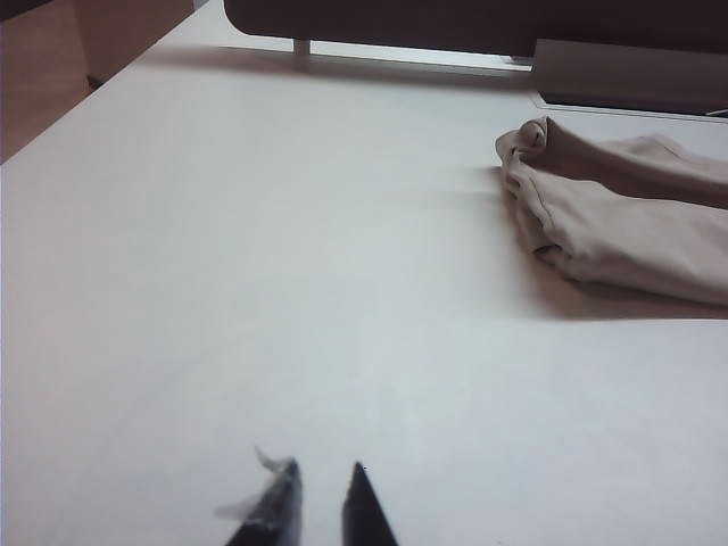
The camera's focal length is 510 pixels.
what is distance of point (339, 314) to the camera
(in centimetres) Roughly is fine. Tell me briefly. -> Somewhere near 30 cm.
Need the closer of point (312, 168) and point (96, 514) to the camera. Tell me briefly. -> Closer: point (96, 514)
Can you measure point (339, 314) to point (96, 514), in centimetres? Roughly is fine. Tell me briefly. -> My estimate is 15 cm.
